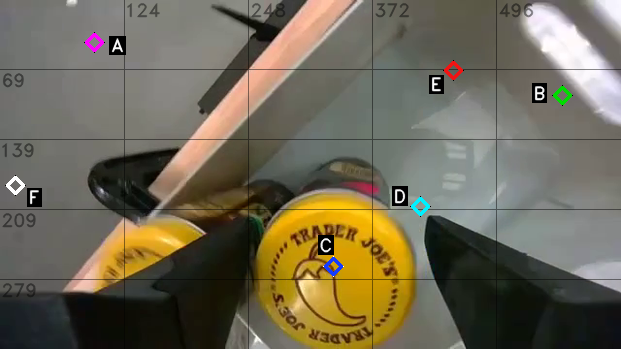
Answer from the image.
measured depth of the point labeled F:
124 centimeters
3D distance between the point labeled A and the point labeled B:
136 centimeters
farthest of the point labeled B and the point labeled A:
the point labeled A
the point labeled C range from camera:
8 centimeters
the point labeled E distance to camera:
17 centimeters
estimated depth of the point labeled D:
19 centimeters
